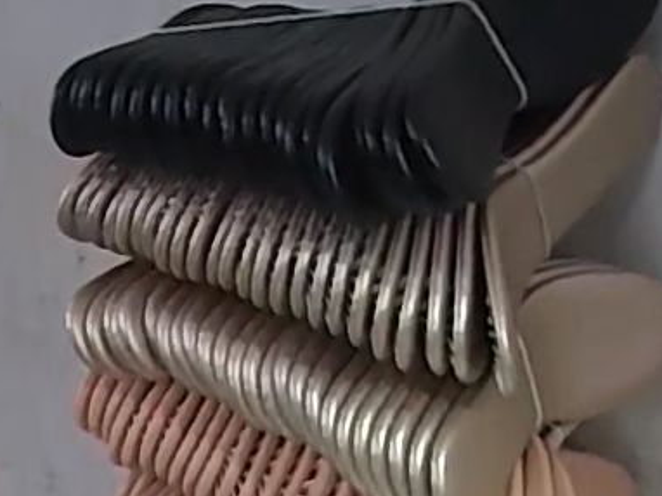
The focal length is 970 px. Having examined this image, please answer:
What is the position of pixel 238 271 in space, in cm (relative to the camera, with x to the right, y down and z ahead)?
(-4.3, 1.1, 44.5)

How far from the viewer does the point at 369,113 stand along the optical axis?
36.4 cm

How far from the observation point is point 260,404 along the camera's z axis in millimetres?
466

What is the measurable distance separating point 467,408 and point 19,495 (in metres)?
1.189

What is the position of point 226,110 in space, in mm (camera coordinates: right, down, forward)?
(-46, -61, 425)

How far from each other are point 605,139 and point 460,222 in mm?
137

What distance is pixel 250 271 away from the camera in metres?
0.438

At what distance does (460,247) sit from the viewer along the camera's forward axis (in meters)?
0.390

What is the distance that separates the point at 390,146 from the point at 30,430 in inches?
45.85

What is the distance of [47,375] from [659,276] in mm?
983

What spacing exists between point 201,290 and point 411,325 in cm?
13.3

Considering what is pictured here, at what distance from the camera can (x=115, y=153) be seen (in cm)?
49.9

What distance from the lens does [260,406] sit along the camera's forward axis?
18.41 inches

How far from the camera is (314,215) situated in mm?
424

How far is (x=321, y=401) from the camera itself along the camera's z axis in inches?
17.33

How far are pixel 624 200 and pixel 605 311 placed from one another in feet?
0.195

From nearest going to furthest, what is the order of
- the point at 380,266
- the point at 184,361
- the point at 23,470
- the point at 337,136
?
the point at 337,136, the point at 380,266, the point at 184,361, the point at 23,470

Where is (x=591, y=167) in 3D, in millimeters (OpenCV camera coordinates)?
(130, -40, 488)

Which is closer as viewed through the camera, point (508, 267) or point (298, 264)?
point (298, 264)

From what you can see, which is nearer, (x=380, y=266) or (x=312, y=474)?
(x=380, y=266)

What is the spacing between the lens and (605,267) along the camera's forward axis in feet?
1.695

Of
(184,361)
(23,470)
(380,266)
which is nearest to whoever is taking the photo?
(380,266)

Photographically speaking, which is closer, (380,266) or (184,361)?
(380,266)
